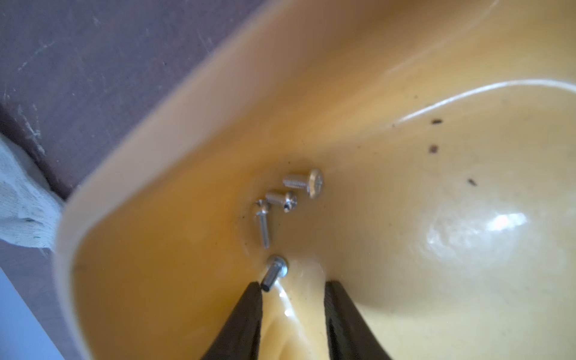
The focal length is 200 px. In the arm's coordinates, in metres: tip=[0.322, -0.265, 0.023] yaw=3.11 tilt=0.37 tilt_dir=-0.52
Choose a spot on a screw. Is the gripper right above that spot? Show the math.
Screw: pixel (277, 271)
Going straight down, the gripper lands at: (294, 281)
Gap right in the picture ≈ -0.008 m
Gap up in the picture ≈ 0.006 m
Picture right, in the arm's axes = (cos(yaw), sin(yaw)) = (cos(3.11), sin(3.11)) = (-1.000, 0.032)
Picture up, in the arm's axes = (-sin(yaw), cos(yaw)) = (-0.032, -1.000)
Move = gap right × picture right + gap up × picture up = -0.008 × (-1.000, 0.032) + 0.006 × (-0.032, -1.000) = (0.008, -0.006) m
Target = tip + move = (0.322, -0.265) + (0.008, -0.006) = (0.330, -0.271) m
Length of the move = √(0.008² + (-0.006)²) = 0.010 m
Lined up (within 0.02 m)? 0.010 < 0.02, so yes
